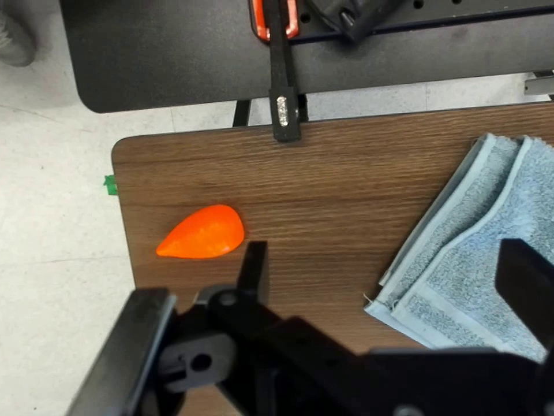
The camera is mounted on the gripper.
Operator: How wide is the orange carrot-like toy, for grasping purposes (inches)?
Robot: Around 1.5 inches
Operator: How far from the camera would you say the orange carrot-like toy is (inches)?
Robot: Around 13.3 inches
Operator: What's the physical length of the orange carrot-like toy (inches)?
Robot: Around 2.9 inches
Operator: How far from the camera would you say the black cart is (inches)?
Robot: Around 13.7 inches
